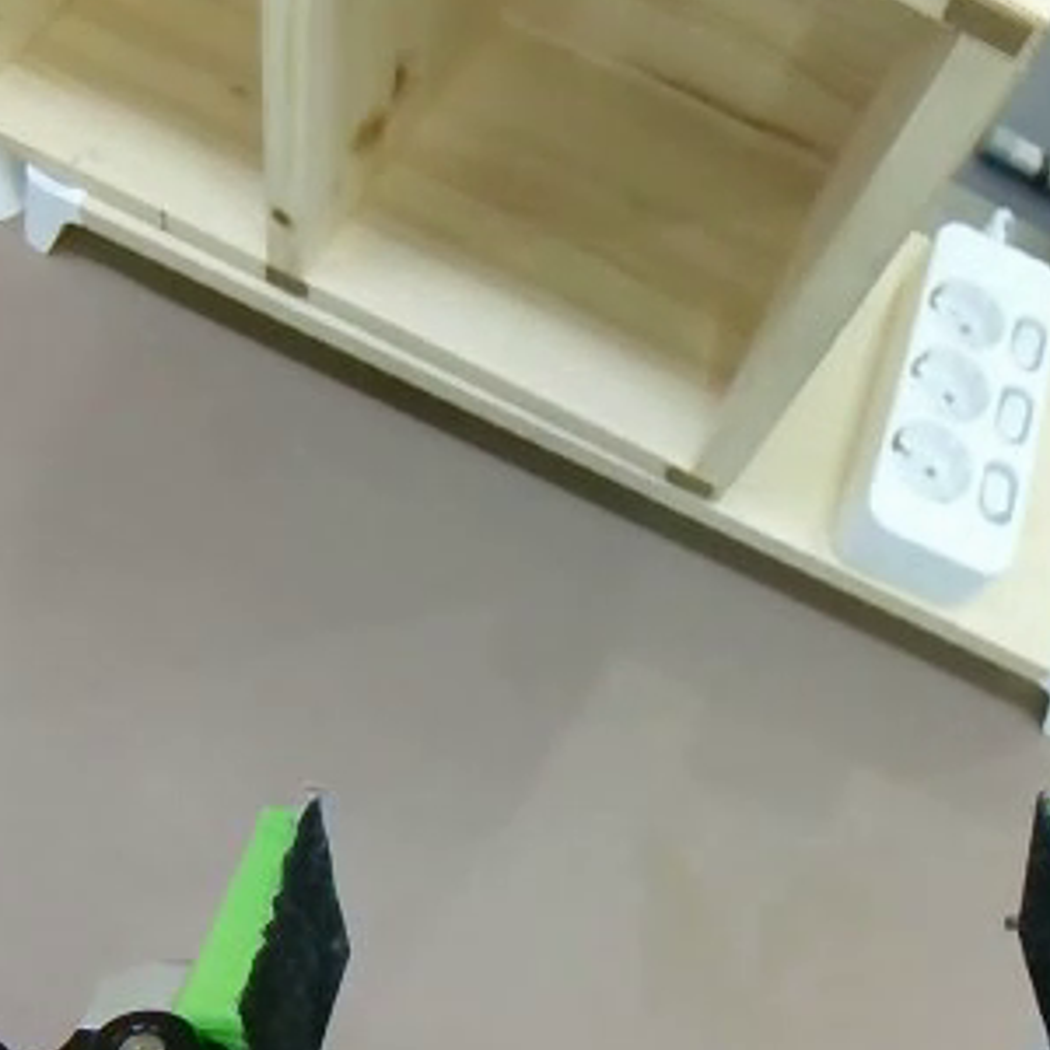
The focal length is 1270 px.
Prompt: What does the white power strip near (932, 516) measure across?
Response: 76 mm

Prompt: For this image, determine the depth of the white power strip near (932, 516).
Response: 514 mm

